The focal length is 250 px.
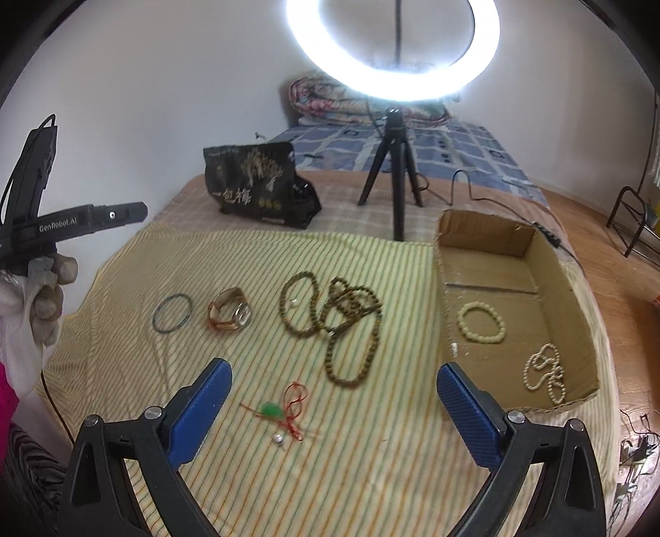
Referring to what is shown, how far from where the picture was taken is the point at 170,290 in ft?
1.127

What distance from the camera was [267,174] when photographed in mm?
375

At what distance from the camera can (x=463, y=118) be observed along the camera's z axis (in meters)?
1.128

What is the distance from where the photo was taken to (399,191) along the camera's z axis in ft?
1.125

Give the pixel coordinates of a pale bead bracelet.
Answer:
(481, 322)

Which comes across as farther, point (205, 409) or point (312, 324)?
point (312, 324)

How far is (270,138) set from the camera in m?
0.962

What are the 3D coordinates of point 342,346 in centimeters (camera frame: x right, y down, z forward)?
(1.1, 6.2, 26.2)

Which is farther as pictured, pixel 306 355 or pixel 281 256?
pixel 281 256

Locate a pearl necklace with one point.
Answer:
(545,369)

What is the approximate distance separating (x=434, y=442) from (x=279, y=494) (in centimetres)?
14.6

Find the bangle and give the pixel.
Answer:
(172, 313)

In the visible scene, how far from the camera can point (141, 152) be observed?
1.421ft

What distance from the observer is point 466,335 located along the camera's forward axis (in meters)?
0.246

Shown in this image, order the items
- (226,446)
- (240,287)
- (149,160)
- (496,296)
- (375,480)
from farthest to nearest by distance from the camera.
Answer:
(149,160)
(240,287)
(496,296)
(226,446)
(375,480)

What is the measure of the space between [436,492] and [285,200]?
1.381ft

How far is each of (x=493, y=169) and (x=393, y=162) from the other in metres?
0.543

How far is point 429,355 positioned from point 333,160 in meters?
0.593

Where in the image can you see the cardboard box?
(578, 330)

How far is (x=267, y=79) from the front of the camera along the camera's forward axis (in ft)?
2.597

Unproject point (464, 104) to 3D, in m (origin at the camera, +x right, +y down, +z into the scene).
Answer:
(0.785, -1.081, 1.057)
